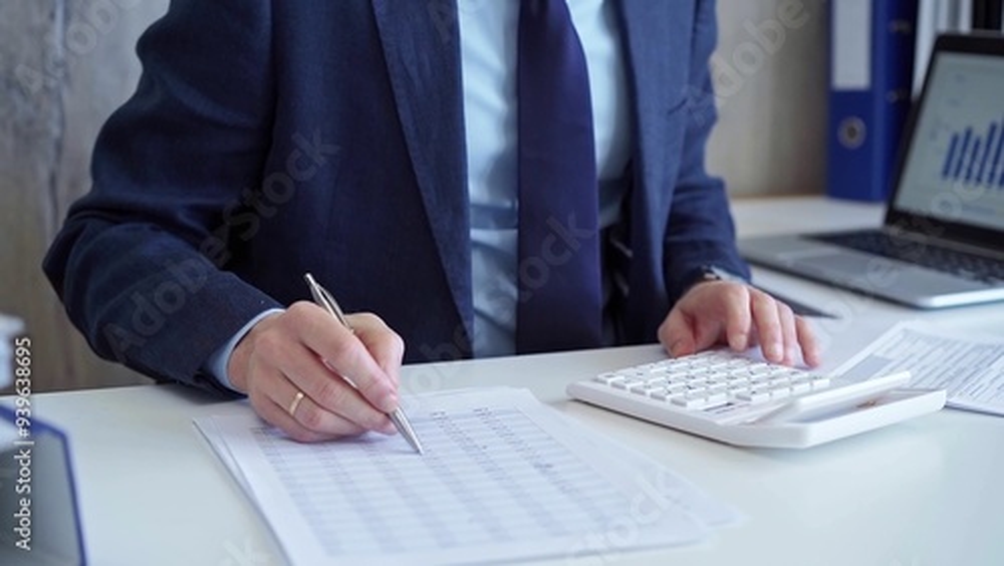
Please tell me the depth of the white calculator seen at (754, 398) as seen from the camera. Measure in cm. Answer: approx. 108.2 cm
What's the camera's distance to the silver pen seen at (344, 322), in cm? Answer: approx. 106.6 cm
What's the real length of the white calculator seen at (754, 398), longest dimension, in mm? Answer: approx. 200 mm
